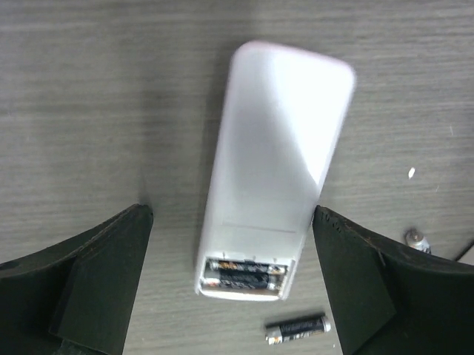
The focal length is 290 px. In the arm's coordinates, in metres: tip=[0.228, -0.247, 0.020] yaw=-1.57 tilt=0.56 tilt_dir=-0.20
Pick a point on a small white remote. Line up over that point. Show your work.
Small white remote: pixel (274, 162)
Spot straight below the gripper: (231, 214)
Gap right in the picture ≈ 0.018 m
Gap up in the picture ≈ 0.030 m
Picture right, in the arm's axes = (cos(yaw), sin(yaw)) = (cos(-1.57), sin(-1.57)) = (0.001, -1.000)
Picture up, in the arm's axes = (-sin(yaw), cos(yaw)) = (1.000, 0.001)
Move = gap right × picture right + gap up × picture up = 0.018 × (0.001, -1.000) + 0.030 × (1.000, 0.001) = (0.030, -0.018) m
Target = tip + move = (0.228, -0.247) + (0.030, -0.018) = (0.258, -0.265) m
Length of the move = √(0.030² + (-0.018)²) = 0.035 m
Lined up before moving (within 0.02 m)? 0.035 ≥ 0.02, so no
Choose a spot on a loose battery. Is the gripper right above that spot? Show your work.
Loose battery: pixel (297, 329)
Spot straight below the gripper: (231, 214)
Gap right in the picture ≈ 0.043 m
Gap up in the picture ≈ -0.088 m
Picture right, in the arm's axes = (cos(yaw), sin(yaw)) = (cos(-1.57), sin(-1.57)) = (0.001, -1.000)
Picture up, in the arm's axes = (-sin(yaw), cos(yaw)) = (1.000, 0.001)
Move = gap right × picture right + gap up × picture up = 0.043 × (0.001, -1.000) + (-0.088) × (1.000, 0.001) = (-0.088, -0.043) m
Target = tip + move = (0.228, -0.247) + (-0.088, -0.043) = (0.140, -0.290) m
Length of the move = √((-0.088)² + (-0.043)²) = 0.098 m
Lined up (within 0.02 m)? 0.098 ≥ 0.02, so no
